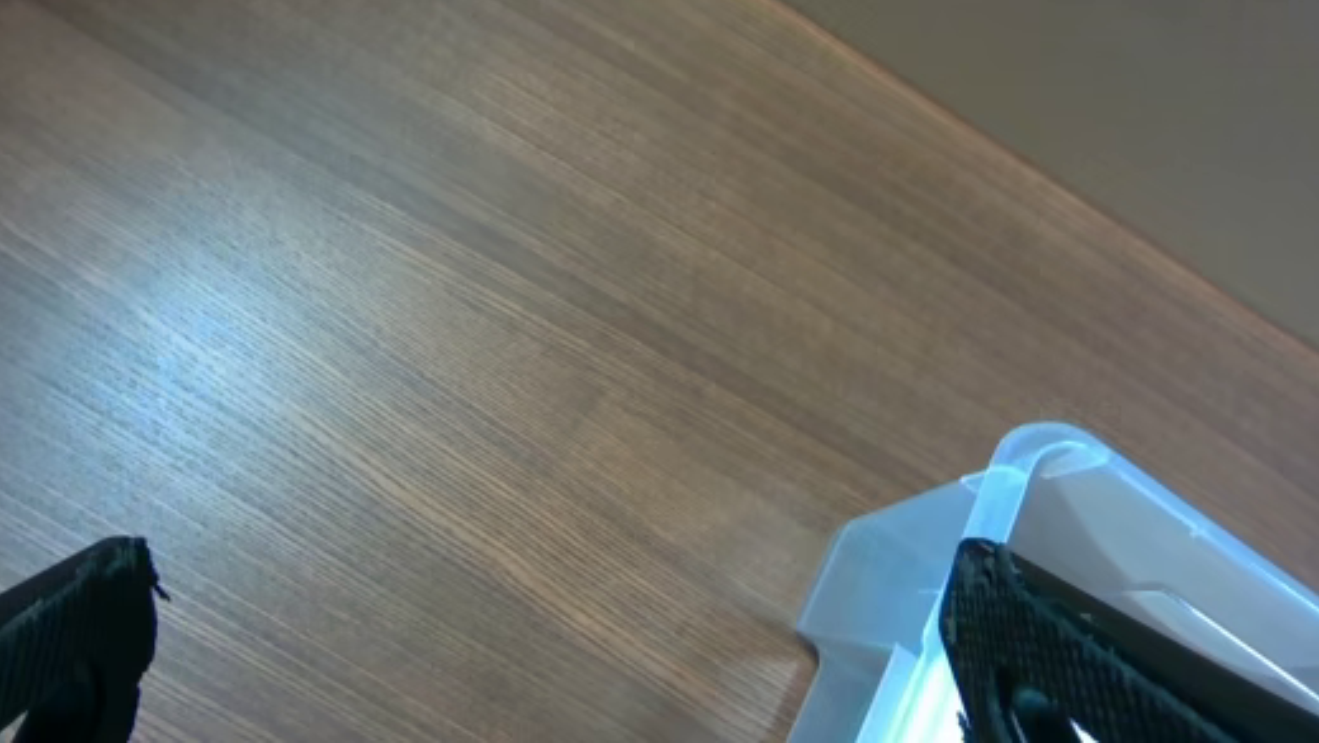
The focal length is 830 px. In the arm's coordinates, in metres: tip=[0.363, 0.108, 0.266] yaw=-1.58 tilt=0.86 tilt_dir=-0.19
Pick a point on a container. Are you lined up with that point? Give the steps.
Container: pixel (1056, 500)
Where the gripper would land if it went straight down: (419, 607)
Offset right in the image ≈ 0.229 m
Offset up in the image ≈ 0.037 m
Image right, in the arm's axes = (cos(yaw), sin(yaw)) = (cos(-1.58), sin(-1.58)) = (-0.009, -1.000)
Image up, in the arm's axes = (-sin(yaw), cos(yaw)) = (1.000, -0.009)
Move = offset right × image right + offset up × image up = 0.229 × (-0.009, -1.000) + 0.037 × (1.000, -0.009) = (0.035, -0.229) m
Goal = tip + move = (0.363, 0.108) + (0.035, -0.229) = (0.398, -0.121) m
Length of the move = √(0.035² + (-0.229)²) = 0.232 m
Lined up (within 0.02 m)? 0.232 ≥ 0.02, so no
